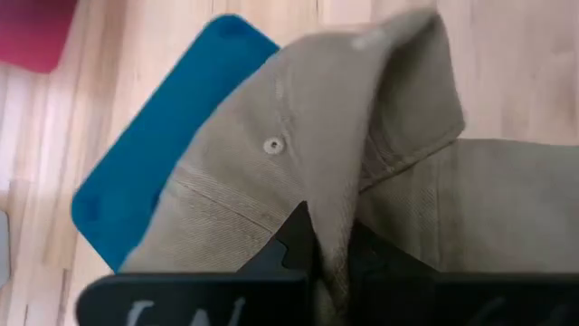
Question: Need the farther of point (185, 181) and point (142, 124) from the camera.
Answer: point (142, 124)

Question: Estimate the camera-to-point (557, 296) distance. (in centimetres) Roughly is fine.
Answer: 3

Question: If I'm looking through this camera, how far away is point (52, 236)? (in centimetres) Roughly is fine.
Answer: 29

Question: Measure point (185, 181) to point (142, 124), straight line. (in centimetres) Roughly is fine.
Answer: 11

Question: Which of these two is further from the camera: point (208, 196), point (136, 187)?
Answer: point (136, 187)

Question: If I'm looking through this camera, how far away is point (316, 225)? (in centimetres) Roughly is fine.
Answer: 8

